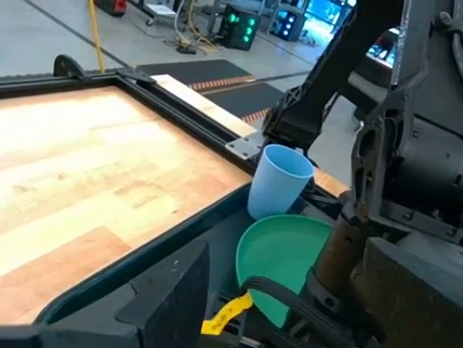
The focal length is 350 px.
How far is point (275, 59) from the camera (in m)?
5.066
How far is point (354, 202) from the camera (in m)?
0.210
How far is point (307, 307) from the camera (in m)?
0.229
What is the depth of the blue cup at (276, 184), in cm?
51.8
